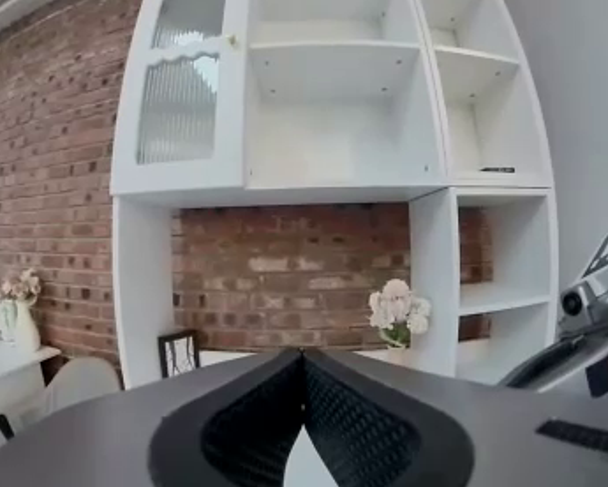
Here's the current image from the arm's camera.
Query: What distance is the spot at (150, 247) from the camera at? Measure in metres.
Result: 0.623 m.
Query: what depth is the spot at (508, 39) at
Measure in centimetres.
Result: 49.0 cm.
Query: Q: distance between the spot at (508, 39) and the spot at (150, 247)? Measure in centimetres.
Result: 110.5 cm.
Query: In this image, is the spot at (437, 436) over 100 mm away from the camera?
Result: No.
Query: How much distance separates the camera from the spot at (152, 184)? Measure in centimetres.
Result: 47.6 cm.
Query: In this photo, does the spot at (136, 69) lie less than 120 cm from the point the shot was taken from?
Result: Yes.
